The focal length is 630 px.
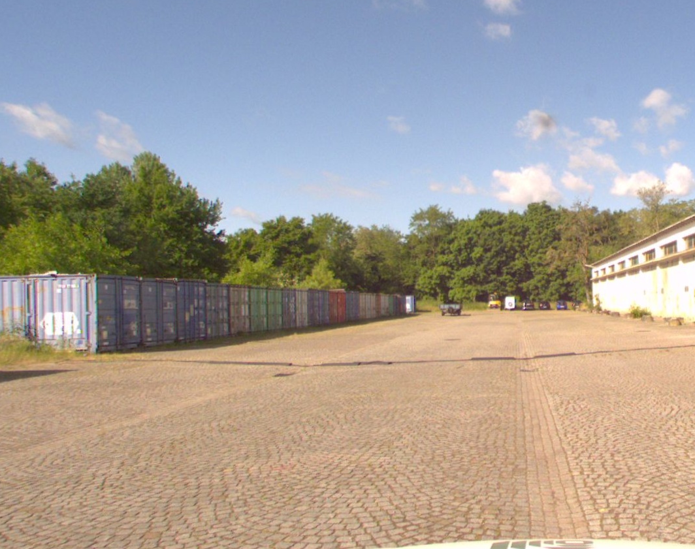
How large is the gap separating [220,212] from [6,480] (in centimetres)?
6612

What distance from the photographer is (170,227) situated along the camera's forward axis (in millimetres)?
67861

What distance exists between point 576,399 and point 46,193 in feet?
222

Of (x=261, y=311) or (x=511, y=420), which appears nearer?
(x=511, y=420)

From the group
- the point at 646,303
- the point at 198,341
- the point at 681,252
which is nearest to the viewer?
the point at 198,341

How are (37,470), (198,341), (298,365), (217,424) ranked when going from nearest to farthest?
(37,470)
(217,424)
(298,365)
(198,341)

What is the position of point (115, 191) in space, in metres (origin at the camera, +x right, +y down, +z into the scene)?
(-17.73, -6.59, 60.41)

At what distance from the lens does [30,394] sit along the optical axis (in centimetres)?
1409

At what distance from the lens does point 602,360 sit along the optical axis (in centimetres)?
1442

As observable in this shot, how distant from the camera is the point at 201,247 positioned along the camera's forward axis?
73981 millimetres

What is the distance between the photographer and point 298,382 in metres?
13.8

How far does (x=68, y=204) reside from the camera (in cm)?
6002

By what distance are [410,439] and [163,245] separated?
55.6m

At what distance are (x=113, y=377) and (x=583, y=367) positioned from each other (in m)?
10.8

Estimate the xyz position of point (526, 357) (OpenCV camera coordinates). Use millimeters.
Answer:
(5015, 2294, 17085)

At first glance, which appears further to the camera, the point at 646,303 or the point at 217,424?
the point at 646,303

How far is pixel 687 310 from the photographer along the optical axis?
3274 centimetres

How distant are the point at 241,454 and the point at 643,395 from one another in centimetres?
575

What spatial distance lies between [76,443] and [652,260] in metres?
39.8

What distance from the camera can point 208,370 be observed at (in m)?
17.8

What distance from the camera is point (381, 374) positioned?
14.4 m

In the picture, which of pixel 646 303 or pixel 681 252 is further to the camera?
pixel 646 303

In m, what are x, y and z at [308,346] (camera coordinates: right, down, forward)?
(-1.17, 2.75, 25.65)
